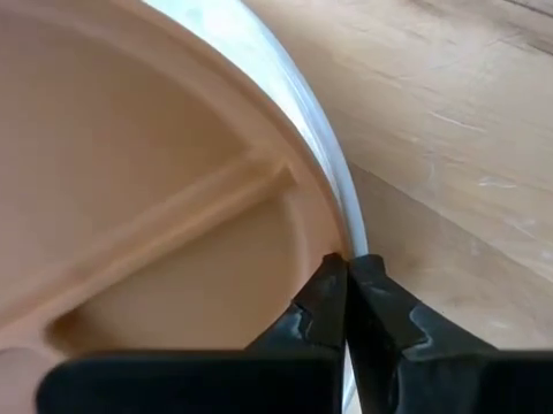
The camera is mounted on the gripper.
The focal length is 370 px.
<question>From where the camera is, is pixel 479,170 the more distant one compared to pixel 104,174? Answer yes or no.</question>
<answer>no</answer>
<question>Work out how far pixel 219,320 is from the camera's viewpoint.</question>
<answer>Maybe 13.8 centimeters.</answer>
<question>Depth comparison between pixel 404,153 and pixel 543,73: which is farther?</question>
<answer>Pixel 404,153 sits farther back.</answer>
